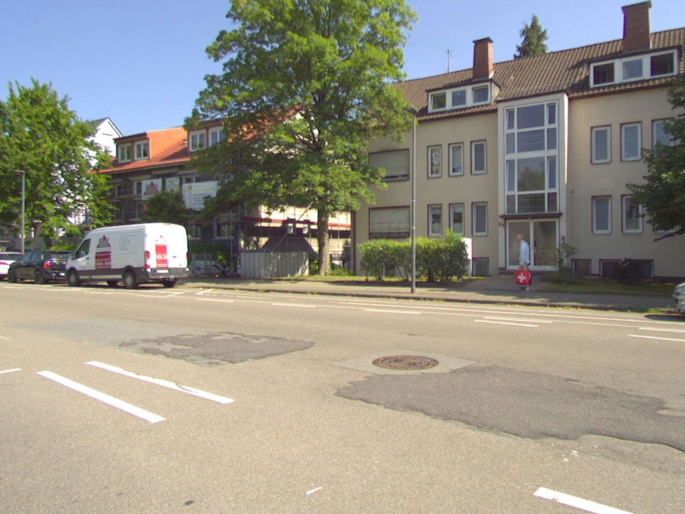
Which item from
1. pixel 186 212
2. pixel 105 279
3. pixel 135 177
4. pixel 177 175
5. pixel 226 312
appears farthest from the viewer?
pixel 135 177

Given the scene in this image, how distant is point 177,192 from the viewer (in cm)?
3425

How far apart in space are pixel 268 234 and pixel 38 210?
14.0m

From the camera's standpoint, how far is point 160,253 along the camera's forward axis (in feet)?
67.9

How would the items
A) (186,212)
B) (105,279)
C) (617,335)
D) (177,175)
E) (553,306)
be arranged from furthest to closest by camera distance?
(177,175) → (186,212) → (105,279) → (553,306) → (617,335)

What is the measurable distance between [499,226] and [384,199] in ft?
20.1

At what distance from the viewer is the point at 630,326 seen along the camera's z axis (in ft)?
31.6

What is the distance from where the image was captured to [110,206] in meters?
39.8

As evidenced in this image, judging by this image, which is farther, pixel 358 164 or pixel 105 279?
pixel 358 164

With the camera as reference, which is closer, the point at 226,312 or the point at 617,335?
the point at 617,335

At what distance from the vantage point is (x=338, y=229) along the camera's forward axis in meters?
40.4

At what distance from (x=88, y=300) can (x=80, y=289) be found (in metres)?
6.31

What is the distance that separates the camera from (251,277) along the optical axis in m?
23.8

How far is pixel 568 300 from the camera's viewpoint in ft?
47.2

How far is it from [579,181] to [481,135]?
4830 millimetres

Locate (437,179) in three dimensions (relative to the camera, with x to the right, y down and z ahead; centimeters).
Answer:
(459, -362, 2511)

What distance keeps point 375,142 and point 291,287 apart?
10.3m

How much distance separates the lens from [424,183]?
25.6 m

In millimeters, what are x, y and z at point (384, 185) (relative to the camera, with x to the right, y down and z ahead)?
(2165, -3560, 26839)

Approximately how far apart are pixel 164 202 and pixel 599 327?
25.1 meters

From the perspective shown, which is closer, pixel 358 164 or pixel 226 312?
pixel 226 312

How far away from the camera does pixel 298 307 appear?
1371cm

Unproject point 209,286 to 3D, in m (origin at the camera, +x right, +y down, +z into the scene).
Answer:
(-5.40, 1.16, 21.89)
